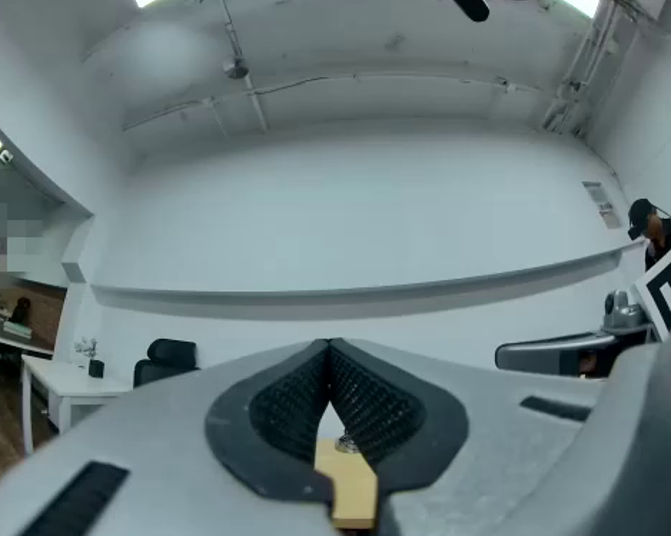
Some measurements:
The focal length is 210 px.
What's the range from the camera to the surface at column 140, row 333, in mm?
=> It's 1342 mm away.
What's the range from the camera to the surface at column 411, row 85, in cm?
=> Around 148.5 cm.
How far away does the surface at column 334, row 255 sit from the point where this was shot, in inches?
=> Close to 52.2 in.
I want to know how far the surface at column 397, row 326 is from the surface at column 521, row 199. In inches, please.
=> I get 56.6 in.
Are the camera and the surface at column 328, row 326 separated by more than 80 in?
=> No
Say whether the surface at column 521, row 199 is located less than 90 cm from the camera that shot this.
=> No
